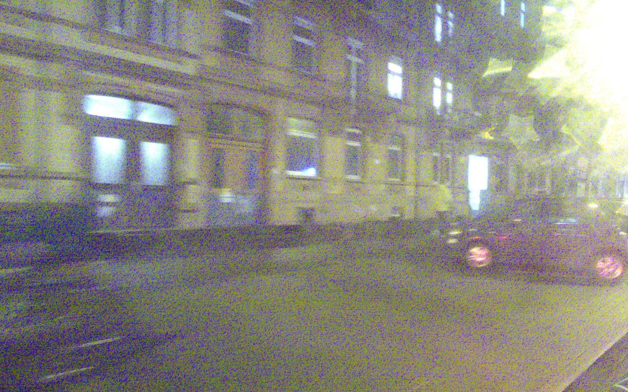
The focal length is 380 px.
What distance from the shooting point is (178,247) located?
27.6ft

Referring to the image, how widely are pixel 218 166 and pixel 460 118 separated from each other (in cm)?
1263

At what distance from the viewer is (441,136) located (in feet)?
60.7

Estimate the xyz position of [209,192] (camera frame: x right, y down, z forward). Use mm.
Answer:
(-3362, -104, 12210)

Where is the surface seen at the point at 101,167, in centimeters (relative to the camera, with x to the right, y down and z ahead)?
(-569, -73, 1029)

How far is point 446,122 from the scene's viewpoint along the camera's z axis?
1811cm

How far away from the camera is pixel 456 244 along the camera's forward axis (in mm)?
7857

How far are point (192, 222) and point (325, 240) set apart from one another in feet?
13.5

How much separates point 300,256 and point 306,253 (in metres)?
0.54

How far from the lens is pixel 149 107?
45.6 feet

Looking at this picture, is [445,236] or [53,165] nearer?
[445,236]

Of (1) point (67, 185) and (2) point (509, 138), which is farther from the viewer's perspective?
(2) point (509, 138)

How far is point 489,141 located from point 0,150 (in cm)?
2261

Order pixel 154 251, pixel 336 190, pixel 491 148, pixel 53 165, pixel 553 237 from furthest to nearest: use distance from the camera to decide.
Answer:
pixel 491 148, pixel 336 190, pixel 53 165, pixel 154 251, pixel 553 237

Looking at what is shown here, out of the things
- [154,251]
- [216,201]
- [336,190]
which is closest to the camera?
[154,251]

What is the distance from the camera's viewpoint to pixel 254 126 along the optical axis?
1404cm

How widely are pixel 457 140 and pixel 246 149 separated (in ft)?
41.6

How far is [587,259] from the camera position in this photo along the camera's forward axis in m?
7.03

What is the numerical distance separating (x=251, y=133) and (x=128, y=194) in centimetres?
519

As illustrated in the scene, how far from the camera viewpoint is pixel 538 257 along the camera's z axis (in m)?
7.30

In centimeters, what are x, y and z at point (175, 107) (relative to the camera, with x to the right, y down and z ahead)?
(-416, -255, 1147)

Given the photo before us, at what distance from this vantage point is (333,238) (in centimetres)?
1085

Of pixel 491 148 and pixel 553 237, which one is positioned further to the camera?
pixel 491 148
